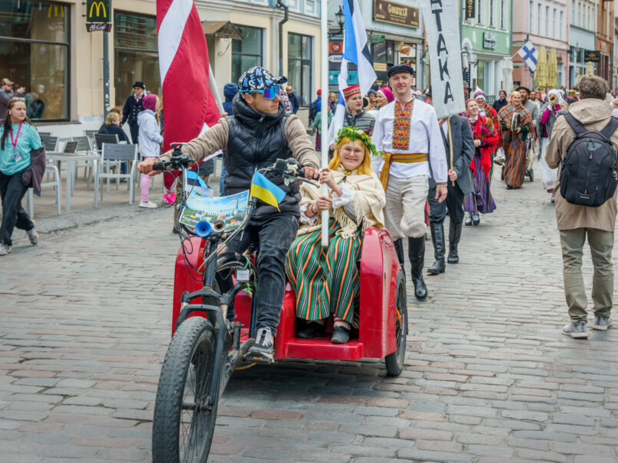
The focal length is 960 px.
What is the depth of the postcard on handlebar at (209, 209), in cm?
460.5
